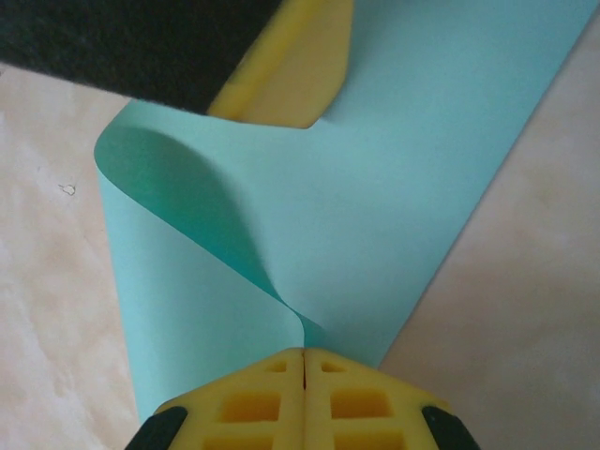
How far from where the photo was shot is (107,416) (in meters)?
0.12

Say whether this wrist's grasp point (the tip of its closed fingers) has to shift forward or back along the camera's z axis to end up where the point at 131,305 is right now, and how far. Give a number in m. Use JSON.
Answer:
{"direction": "forward", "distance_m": 0.019}

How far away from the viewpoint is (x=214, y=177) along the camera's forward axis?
10.5cm

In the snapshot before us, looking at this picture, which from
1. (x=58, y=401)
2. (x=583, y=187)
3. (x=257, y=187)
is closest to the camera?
(x=583, y=187)

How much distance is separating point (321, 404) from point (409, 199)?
50mm

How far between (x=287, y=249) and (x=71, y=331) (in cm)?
8.1

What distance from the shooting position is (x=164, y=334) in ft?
0.35

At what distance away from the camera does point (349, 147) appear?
0.307 ft

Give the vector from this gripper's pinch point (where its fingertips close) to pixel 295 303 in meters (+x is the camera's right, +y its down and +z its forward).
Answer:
(-0.002, -0.016, 0.003)

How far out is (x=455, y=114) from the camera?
3.41 inches

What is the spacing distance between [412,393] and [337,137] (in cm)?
6.1

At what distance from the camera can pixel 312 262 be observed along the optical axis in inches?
3.75

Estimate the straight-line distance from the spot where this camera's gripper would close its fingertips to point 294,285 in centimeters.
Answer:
2.1

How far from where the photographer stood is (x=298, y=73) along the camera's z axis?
6.4 cm

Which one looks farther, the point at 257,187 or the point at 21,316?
the point at 21,316

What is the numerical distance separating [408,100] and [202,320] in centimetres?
8.0

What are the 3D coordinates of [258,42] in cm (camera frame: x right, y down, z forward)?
(-0.6, -2.7, 5.3)

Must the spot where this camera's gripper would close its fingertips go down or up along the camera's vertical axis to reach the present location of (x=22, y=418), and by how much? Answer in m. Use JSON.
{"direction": "down", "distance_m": 0.030}

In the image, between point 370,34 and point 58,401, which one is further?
point 58,401

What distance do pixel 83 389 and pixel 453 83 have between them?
14.1 centimetres

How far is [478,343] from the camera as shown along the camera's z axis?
0.08 meters

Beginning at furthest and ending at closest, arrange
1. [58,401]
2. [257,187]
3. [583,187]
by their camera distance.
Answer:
[58,401], [257,187], [583,187]

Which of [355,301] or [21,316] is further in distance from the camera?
[21,316]

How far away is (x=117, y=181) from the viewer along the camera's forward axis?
0.376 feet

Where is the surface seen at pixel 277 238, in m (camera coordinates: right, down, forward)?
(-0.006, 0.003, 0.099)

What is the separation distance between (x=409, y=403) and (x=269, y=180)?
63 millimetres

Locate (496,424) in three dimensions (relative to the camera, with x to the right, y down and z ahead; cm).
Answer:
(4.4, 4.4, 8.2)
